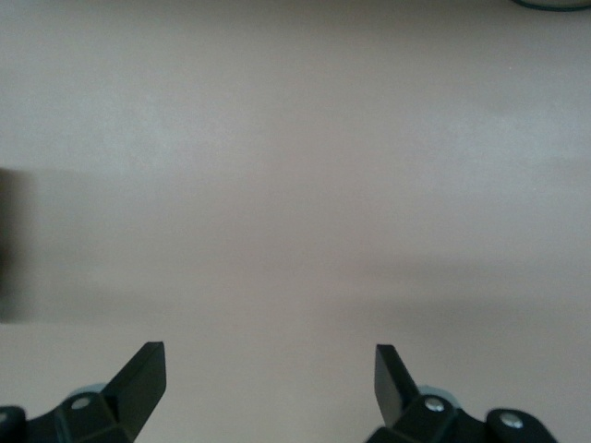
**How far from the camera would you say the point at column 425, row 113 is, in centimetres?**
54.9 centimetres

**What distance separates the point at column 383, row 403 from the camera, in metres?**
0.131 metres

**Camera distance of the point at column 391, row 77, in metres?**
0.544 metres

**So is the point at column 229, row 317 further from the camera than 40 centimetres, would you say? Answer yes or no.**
yes

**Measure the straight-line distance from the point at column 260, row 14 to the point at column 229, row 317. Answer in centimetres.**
47.3 centimetres

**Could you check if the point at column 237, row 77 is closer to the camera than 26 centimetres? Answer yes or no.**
no

